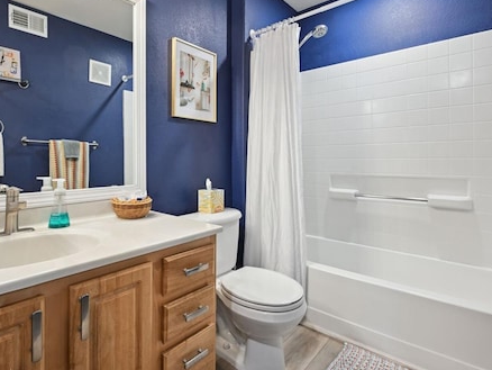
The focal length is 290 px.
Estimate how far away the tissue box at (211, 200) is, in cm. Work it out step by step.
Edges: (197, 200), (224, 200)
Real size ~ 17.2 cm
Size in pixels = 224 - 197 = 27 px
Depth = focal length * real size / size in pixels = 290 * 17.2 / 27 = 184.7 cm
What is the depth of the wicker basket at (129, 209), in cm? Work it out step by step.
Edges: (112, 209), (151, 207)
Real size ~ 19.0 cm
Size in pixels = sqrt((151 - 112)**2 + (209 - 207)**2) = 39 px
Depth = focal length * real size / size in pixels = 290 * 19.0 / 39 = 141.3 cm
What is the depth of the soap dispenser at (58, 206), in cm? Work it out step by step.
Edges: (59, 178), (58, 228)
Real size ~ 21.2 cm
Size in pixels = sqrt((59 - 58)**2 + (228 - 178)**2) = 50 px
Depth = focal length * real size / size in pixels = 290 * 21.2 / 50 = 123.0 cm
